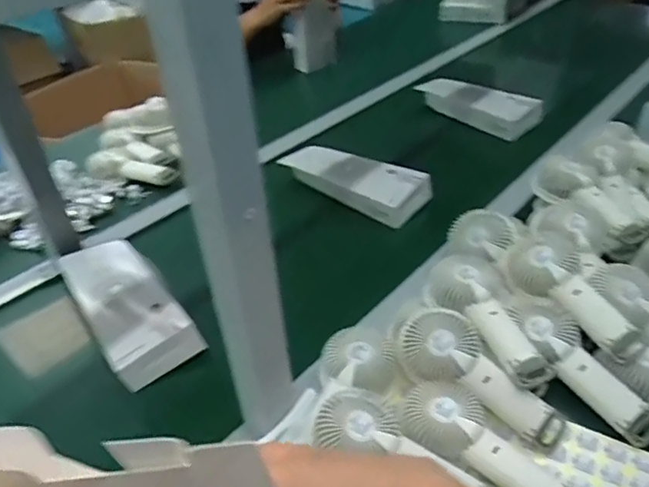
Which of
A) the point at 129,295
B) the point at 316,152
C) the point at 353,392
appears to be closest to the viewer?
the point at 353,392

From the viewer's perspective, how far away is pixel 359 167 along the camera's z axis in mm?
864

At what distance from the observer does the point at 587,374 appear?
547mm

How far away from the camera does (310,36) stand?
129.4 centimetres

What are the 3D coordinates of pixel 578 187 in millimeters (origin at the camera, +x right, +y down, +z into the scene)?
(354, -79, 738)

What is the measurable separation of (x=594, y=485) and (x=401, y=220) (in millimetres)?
447

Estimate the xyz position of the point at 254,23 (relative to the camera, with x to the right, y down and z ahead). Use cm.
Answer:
(-16.7, -52.6, 127.5)

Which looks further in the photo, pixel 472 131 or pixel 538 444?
pixel 472 131

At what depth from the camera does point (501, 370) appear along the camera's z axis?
53.8 cm

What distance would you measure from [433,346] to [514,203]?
39.0cm

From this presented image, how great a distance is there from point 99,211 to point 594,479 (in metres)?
0.774

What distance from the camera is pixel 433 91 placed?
105.7 cm

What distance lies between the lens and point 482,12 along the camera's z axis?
52.80 inches

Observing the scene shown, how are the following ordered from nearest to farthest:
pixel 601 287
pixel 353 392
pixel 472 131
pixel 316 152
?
1. pixel 353 392
2. pixel 601 287
3. pixel 316 152
4. pixel 472 131

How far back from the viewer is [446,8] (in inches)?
58.05

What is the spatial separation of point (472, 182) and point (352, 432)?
32.13 inches

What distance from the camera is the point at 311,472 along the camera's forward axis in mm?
257

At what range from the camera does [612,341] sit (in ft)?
1.813

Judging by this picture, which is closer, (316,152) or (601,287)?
(601,287)

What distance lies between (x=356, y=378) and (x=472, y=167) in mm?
717

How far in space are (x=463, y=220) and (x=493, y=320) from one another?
0.165 meters

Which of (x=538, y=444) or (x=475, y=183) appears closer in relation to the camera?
(x=538, y=444)

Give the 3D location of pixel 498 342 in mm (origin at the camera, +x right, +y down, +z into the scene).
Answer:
(184, 105, 562)
